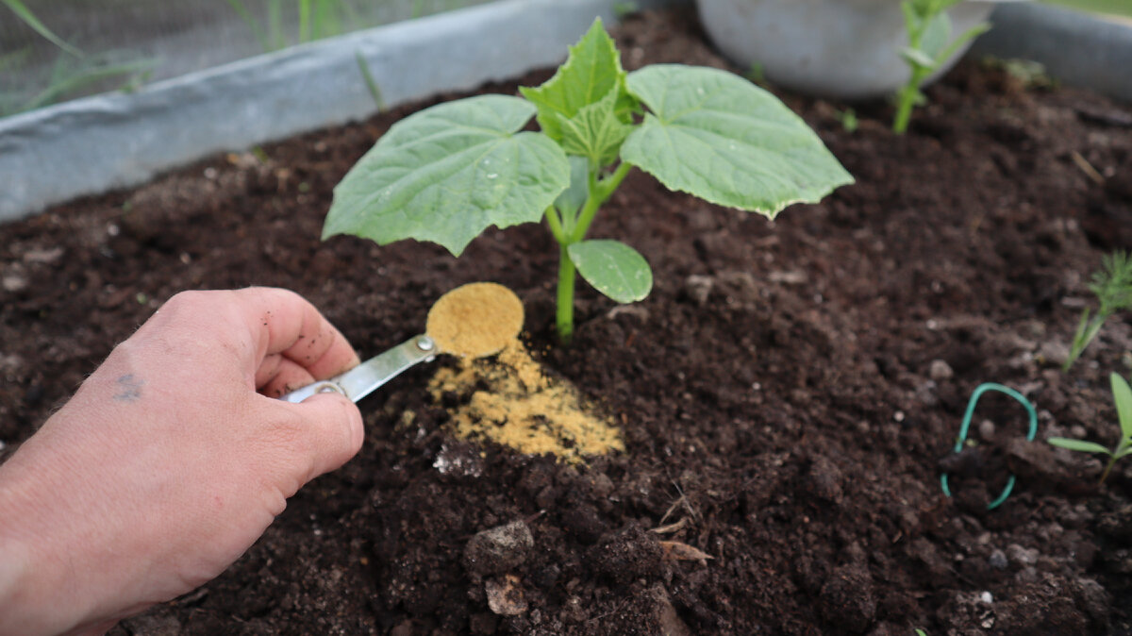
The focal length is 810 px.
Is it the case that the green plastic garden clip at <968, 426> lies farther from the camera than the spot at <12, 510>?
yes
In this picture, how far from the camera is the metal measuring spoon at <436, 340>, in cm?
approx. 29.7cm
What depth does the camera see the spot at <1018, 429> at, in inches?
approx. 12.1in
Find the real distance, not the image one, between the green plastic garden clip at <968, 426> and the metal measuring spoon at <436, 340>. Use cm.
approx. 20.6cm
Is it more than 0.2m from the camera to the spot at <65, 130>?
yes
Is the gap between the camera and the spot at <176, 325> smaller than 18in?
yes
